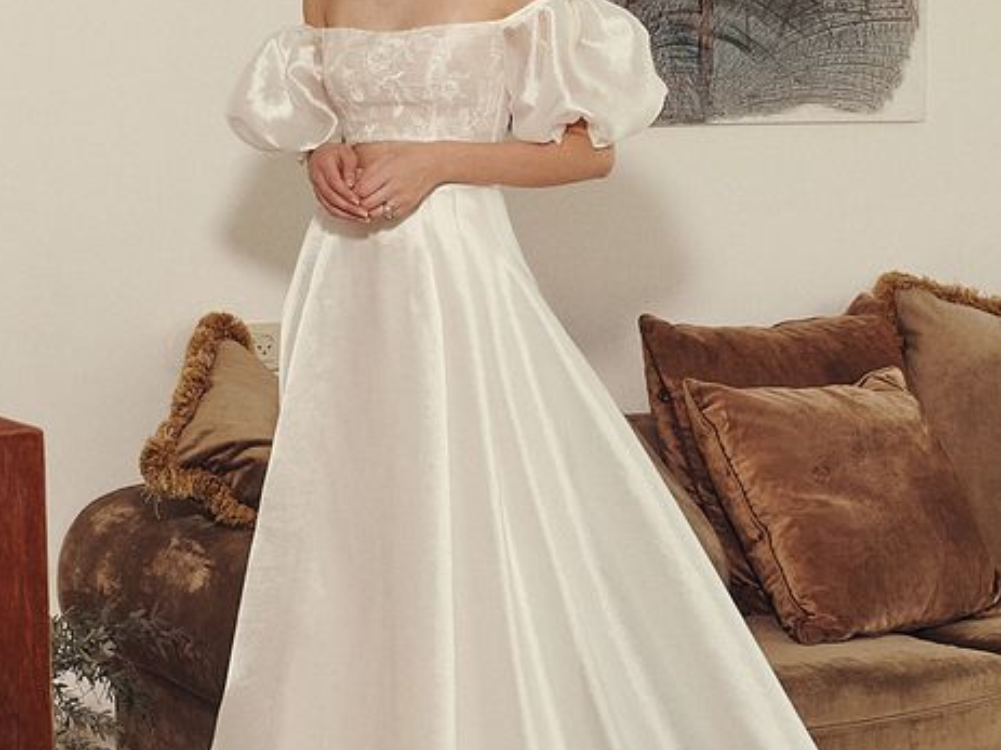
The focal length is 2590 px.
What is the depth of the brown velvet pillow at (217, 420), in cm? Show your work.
Opposite edges: (233, 315), (163, 502)
Physical size ~ 33.2 cm
Size in pixels = sqrt((233 - 163)**2 + (502 - 315)**2) = 200 px
Depth = focal length * physical size / size in pixels = 2590 * 33.2 / 200 = 429.9 cm
